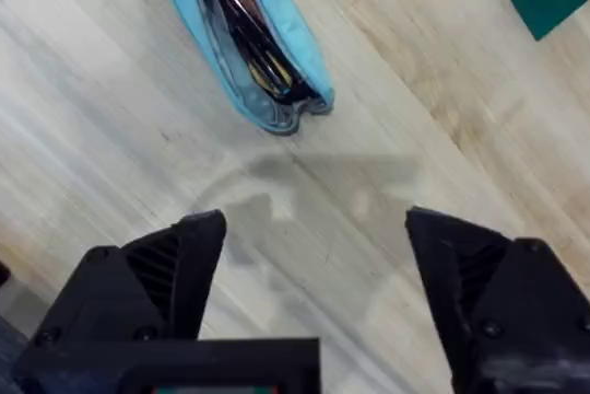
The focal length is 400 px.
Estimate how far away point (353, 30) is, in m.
0.395
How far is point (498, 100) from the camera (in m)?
0.421
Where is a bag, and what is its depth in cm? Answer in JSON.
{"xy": [254, 36], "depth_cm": 34.2}
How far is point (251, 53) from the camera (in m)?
0.351
